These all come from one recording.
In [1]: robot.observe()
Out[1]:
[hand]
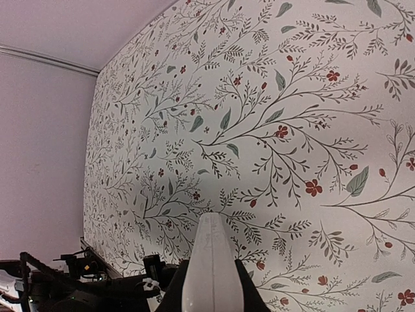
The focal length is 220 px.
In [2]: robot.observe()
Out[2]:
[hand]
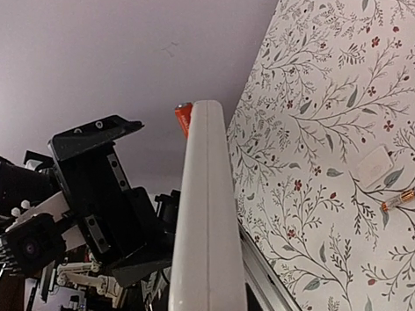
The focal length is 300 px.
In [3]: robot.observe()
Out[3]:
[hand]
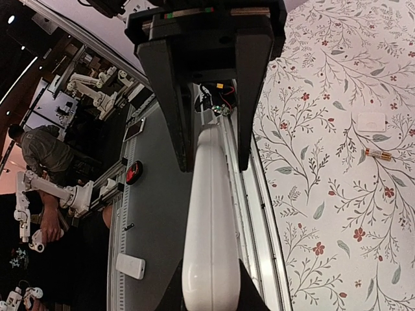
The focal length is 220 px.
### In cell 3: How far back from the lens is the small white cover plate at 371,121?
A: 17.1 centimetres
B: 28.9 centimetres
B: 28.9 centimetres

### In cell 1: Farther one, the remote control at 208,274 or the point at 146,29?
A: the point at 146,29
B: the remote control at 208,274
A: the point at 146,29

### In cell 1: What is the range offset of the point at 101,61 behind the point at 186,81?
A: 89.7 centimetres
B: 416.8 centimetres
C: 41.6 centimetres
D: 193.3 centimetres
C: 41.6 centimetres

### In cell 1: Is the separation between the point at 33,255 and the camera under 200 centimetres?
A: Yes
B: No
A: Yes

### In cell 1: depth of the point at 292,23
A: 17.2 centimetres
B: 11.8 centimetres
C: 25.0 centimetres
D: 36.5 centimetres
C: 25.0 centimetres

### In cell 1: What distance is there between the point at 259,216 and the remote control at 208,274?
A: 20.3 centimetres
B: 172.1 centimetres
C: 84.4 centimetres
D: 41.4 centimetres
A: 20.3 centimetres

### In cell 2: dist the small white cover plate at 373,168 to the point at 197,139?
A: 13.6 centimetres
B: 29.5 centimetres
B: 29.5 centimetres

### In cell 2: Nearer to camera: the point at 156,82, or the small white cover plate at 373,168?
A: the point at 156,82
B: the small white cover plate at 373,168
B: the small white cover plate at 373,168

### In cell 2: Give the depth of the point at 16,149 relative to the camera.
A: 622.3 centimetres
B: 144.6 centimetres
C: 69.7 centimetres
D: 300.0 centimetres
C: 69.7 centimetres

